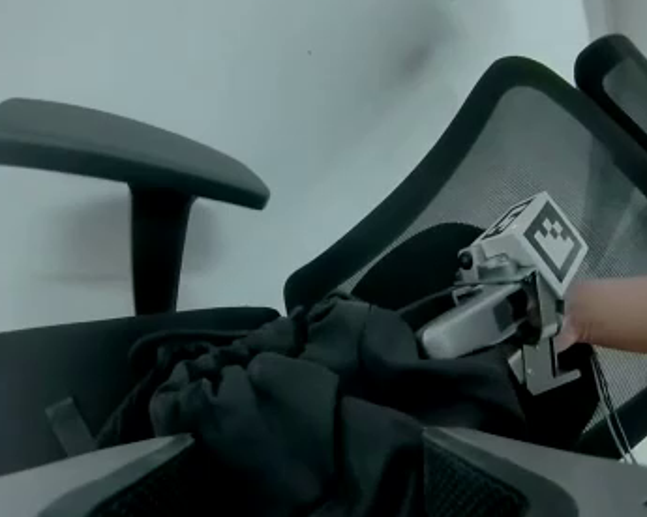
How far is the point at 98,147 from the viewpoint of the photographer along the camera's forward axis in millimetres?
149

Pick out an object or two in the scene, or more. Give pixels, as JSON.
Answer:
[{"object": "bag", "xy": [289, 422]}]

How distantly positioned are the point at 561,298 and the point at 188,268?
1.519 feet

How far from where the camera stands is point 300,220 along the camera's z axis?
45.9cm

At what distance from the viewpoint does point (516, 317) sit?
190mm

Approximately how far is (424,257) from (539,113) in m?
0.278

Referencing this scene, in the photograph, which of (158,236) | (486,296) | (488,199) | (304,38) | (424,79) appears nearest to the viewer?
(486,296)

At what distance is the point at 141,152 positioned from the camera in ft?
0.580

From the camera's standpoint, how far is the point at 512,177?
1.094ft

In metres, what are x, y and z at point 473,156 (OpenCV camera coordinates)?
(0.202, -0.142, 0.358)

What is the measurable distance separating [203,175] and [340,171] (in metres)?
0.257

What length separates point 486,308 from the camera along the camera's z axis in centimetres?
18.1

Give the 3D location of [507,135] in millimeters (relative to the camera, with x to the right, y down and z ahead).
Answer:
(252, -175, 348)

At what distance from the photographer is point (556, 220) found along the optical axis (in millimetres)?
211

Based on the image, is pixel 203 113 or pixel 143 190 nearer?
pixel 143 190

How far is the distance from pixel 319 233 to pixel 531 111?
0.380 metres

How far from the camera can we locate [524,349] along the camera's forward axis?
209 millimetres

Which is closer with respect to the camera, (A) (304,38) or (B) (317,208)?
(A) (304,38)
